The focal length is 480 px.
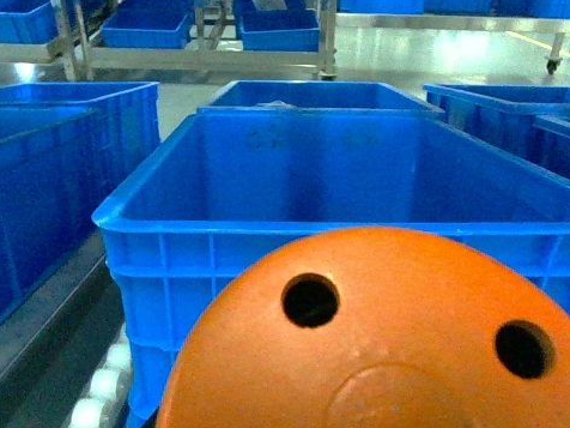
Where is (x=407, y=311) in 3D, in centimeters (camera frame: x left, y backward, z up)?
(-1.8, -7.1, -1.5)

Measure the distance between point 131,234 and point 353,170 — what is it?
1.475 ft

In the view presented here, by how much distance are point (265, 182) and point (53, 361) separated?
352mm

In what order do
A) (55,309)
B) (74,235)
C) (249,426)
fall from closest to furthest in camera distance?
(249,426)
(55,309)
(74,235)

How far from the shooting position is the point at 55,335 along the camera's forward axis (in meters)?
0.417

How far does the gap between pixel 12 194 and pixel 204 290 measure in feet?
0.991

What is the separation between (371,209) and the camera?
67.5 cm

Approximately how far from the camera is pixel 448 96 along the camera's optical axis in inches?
36.54

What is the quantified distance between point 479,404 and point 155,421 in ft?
0.167

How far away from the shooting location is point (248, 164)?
65.3cm

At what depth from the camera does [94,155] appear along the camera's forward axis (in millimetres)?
673

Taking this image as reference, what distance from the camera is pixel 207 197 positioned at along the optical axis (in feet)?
2.177

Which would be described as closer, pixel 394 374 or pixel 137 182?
pixel 394 374

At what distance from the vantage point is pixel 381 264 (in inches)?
3.06

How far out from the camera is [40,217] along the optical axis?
517 mm

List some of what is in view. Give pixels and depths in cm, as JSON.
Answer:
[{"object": "orange cap", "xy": [402, 384], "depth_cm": 6.5}]

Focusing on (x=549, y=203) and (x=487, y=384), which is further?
(x=549, y=203)

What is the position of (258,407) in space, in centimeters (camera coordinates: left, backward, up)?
(0.4, -6.6, -2.7)
